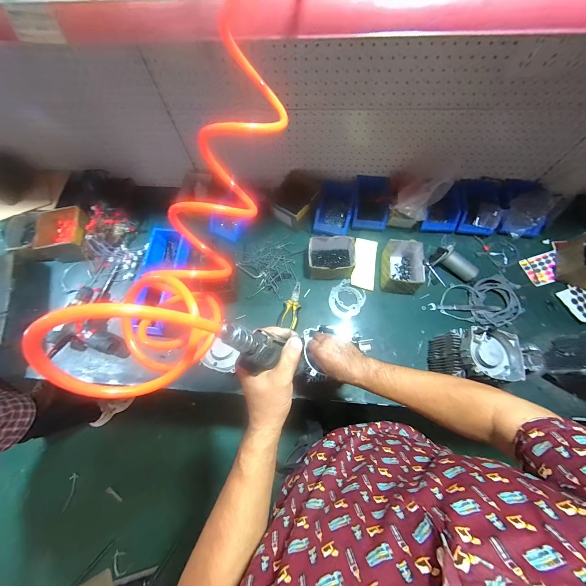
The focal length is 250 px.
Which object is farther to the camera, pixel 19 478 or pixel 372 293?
pixel 19 478

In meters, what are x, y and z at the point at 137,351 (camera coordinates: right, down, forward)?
(-0.198, 0.074, 0.323)

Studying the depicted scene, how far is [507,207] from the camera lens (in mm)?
811

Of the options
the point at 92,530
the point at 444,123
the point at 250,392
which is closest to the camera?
the point at 250,392

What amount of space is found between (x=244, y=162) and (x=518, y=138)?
845mm

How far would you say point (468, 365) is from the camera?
1.894ft

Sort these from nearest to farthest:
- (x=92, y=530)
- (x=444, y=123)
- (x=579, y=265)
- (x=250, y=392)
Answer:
(x=250, y=392)
(x=444, y=123)
(x=579, y=265)
(x=92, y=530)

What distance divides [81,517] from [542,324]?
2.069 metres

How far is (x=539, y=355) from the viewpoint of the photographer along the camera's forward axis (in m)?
0.730

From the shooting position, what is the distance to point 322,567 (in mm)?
201

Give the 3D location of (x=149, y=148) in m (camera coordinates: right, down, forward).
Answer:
(-0.489, -0.493, 0.867)

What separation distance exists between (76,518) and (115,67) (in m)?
1.826

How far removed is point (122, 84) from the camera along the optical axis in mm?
684

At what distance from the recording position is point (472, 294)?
0.819 meters

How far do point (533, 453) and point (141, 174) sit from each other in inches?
49.51

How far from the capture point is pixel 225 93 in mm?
680

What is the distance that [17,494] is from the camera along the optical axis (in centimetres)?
131.5

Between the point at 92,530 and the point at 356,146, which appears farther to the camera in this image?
the point at 92,530

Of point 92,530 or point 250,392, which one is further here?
point 92,530

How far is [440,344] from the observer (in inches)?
27.81

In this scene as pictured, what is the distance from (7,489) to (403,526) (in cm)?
208.0

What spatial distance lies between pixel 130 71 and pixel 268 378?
2.724ft

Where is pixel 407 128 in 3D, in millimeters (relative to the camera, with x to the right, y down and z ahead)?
(332, -476, 735)
